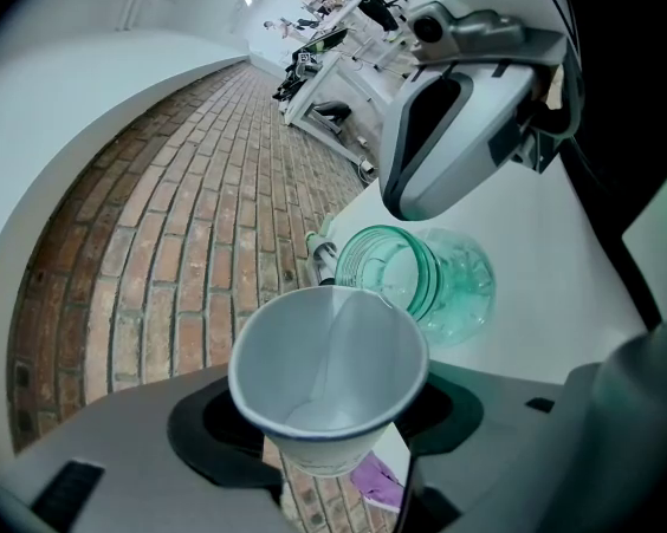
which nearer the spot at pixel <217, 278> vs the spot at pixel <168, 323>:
the spot at pixel <168, 323>
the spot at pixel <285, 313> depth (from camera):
97 mm
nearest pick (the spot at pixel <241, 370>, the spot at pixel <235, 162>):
the spot at pixel <241, 370>
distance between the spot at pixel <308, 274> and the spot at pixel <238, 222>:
253 mm
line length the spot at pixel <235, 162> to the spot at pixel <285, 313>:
725 mm
